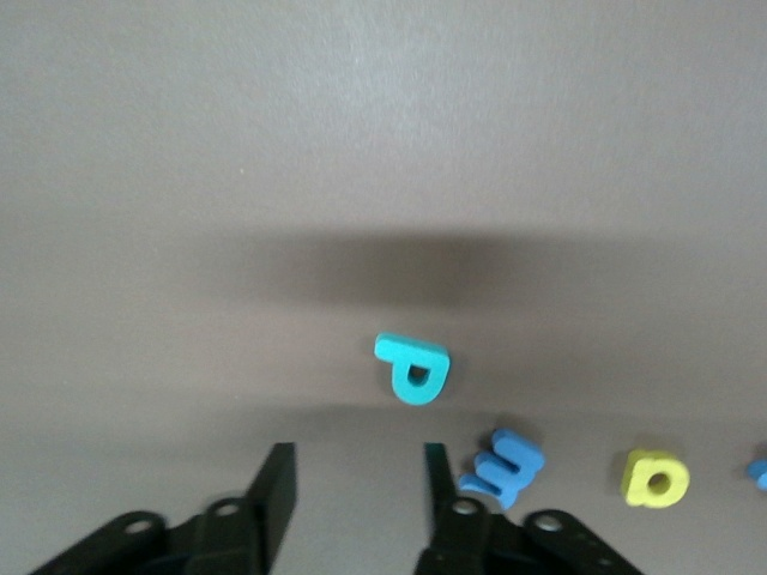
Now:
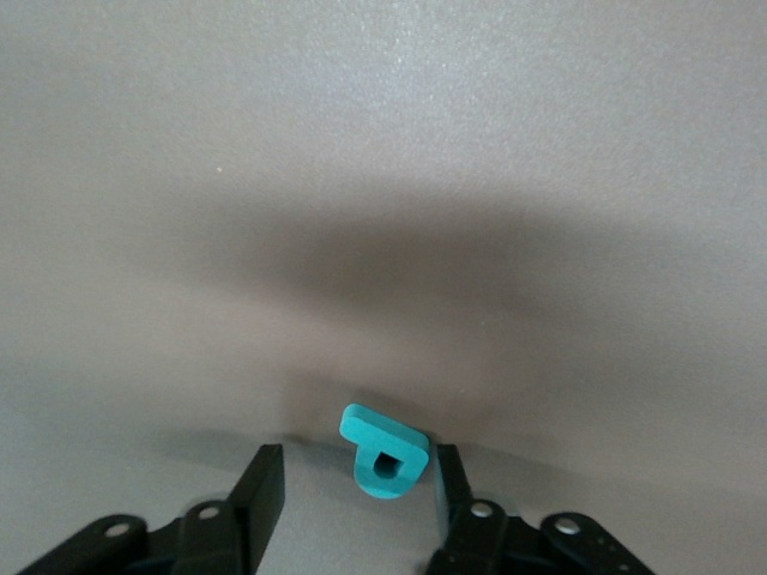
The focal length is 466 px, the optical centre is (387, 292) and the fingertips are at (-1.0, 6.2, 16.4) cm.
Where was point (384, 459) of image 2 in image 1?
[415, 370]
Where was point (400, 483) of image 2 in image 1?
[430, 388]
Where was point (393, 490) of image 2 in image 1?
[425, 394]
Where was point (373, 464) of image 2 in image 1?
[406, 375]
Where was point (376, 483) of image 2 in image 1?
[410, 389]
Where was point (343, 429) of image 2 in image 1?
[377, 351]
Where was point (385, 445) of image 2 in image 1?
[414, 358]
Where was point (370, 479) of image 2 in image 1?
[406, 391]
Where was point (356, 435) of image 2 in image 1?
[389, 354]
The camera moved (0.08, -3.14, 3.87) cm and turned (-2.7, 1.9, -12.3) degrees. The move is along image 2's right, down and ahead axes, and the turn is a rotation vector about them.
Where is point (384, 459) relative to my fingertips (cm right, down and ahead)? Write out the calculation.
Same point in image 1: (415, 370)
Lens distortion: small
Without the rotation = (415, 370) rotated by (2.7, -1.9, 12.3) degrees = (385, 350)
Shift in y = 350 - 459 = -109 px
Pixels from centre = 350 - 292 = 58 px
Depth = (focal length · move down - pixels from centre · move ahead) / shift = (466 · (-3.14) - 58 · 3.87) / (-109) = (-1463.24 - 224.46) / (-109) = -1687.7 / (-109) = 15.5 cm
Right of the camera = (x - centre x) · depth / focal length = (384 - 387) · 15.5 / 466 = -0.1 cm
Down from the camera = (y - centre y) · depth / focal length = (459 - 292) · 15.5 / 466 = 5.6 cm
From the fingertips = (right, down, depth) - fingertips = (-0.1, 5.6, 15.5) - (-1.0, 6.2, 16.4) = (0.9, -0.6, -0.9) cm
Between the fingers? yes
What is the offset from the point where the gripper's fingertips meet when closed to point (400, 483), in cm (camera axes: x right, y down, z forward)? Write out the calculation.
Same point in image 1: (430, 388)
Lens distortion: small
Without the rotation = (430, 388) rotated by (2.7, -1.9, 12.3) degrees = (395, 371)
Shift in y = 371 - 483 = -112 px
Pixels from centre = 371 - 292 = 79 px
Depth = (focal length · move down - pixels from centre · move ahead) / shift = (466 · (-3.14) - 79 · 3.87) / (-112) = (-1463.24 - 305.73) / (-112) = -1768.97 / (-112) = 15.8 cm
Right of the camera = (x - centre x) · depth / focal length = (400 - 387) · 15.8 / 466 = 0.4 cm
Down from the camera = (y - centre y) · depth / focal length = (483 - 292) · 15.8 / 466 = 6.5 cm
From the fingertips = (right, down, depth) - fingertips = (0.4, 6.5, 15.8) - (-1.0, 6.2, 16.4) = (1.4, 0.3, -0.6) cm
Between the fingers? yes
